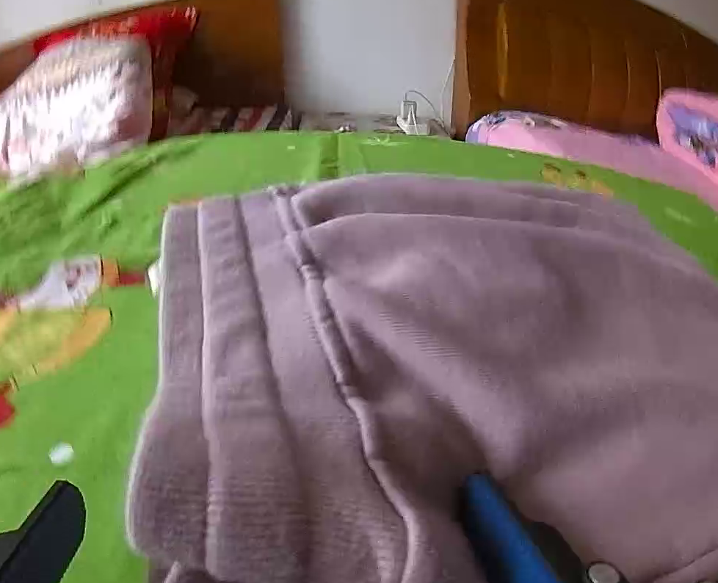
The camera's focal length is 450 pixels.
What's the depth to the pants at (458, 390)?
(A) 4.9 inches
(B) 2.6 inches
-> A
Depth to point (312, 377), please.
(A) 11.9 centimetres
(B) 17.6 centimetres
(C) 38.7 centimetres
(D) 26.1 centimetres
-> A
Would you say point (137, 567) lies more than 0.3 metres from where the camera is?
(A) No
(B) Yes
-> A
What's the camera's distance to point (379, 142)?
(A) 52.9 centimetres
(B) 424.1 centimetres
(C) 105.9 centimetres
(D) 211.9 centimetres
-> A
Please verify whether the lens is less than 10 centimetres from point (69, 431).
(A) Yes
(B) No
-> B
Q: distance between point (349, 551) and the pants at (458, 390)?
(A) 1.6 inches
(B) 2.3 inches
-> B
